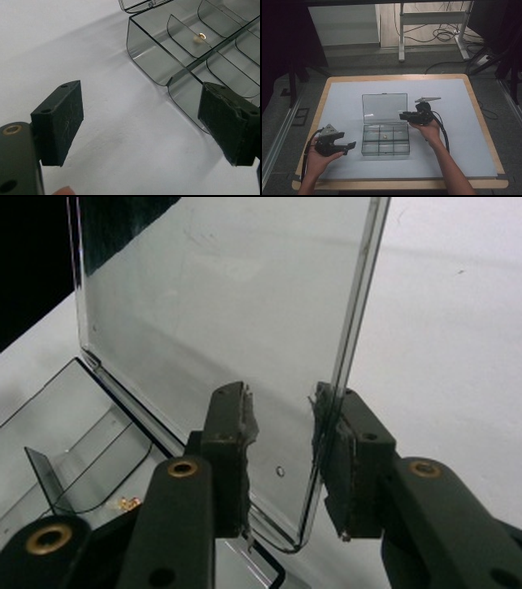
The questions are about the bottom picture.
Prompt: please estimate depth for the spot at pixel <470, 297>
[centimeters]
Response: 18.3 cm

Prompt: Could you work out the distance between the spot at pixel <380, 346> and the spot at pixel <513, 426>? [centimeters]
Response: 7.0 cm

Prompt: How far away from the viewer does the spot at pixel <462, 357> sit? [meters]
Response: 0.166 m

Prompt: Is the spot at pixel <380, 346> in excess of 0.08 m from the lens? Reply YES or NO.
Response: YES

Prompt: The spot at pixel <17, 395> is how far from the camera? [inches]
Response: 11.9 in

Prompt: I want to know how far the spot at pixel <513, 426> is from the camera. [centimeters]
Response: 14.1 cm

